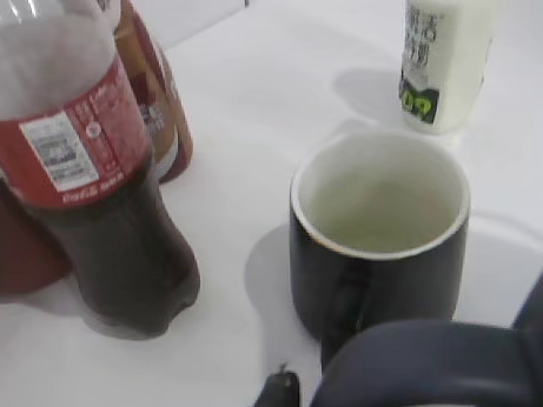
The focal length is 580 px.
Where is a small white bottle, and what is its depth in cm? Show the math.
Pixel: (443, 58)
Edges: (402, 62), (484, 68)
Apparent size = √((484 - 402)² + (68 - 62)²) = 82 px
Real size ≈ 5.3 cm
Depth = focal length · real size / apparent size = 580 · 5.3 / 82 = 37.5 cm
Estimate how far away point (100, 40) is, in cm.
20.5
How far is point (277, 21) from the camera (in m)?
0.508
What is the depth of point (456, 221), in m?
0.253
